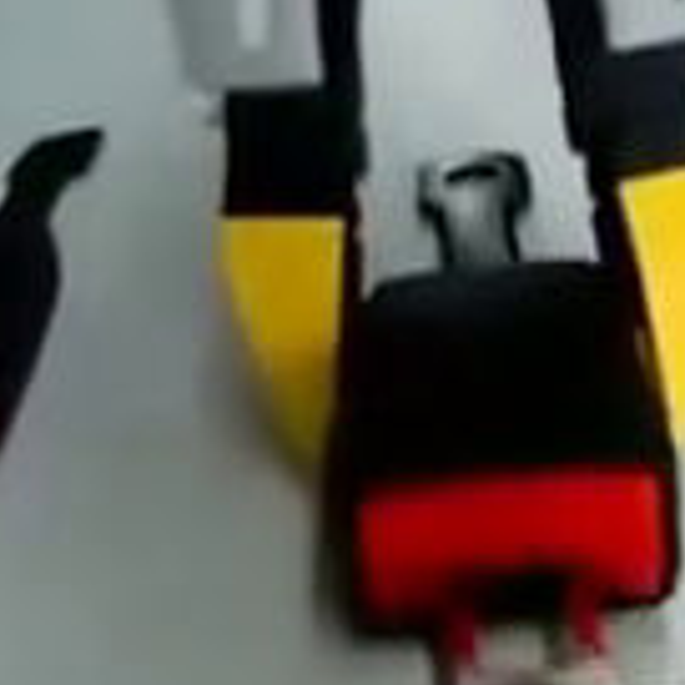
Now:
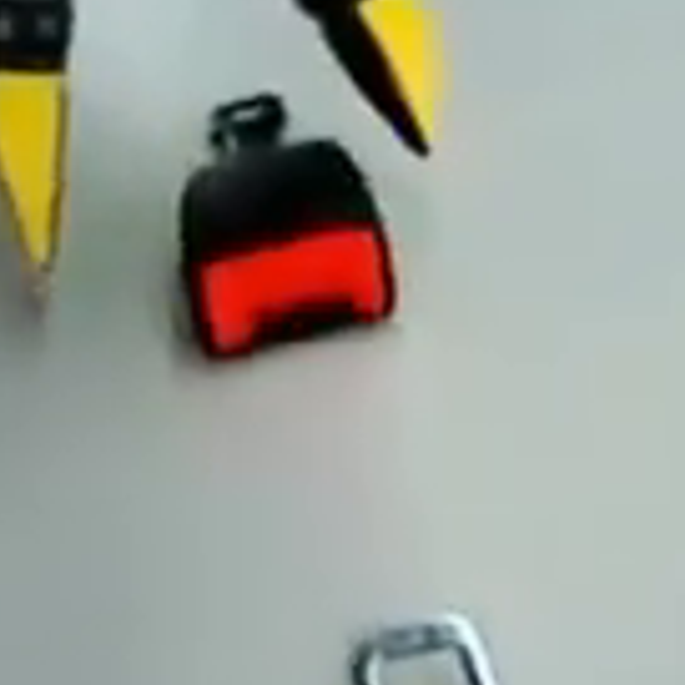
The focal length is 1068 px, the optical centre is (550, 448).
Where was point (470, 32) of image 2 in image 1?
out of view
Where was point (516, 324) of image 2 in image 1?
out of view
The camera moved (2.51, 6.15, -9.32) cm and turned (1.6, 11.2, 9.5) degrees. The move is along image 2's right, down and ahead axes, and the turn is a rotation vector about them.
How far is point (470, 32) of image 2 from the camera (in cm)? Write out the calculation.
In image 1: out of view, so can't triangulate
Estimated depth ≈ 41.8 cm
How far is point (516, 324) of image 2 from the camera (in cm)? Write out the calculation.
In image 1: out of view, so can't triangulate
Estimated depth ≈ 25.9 cm
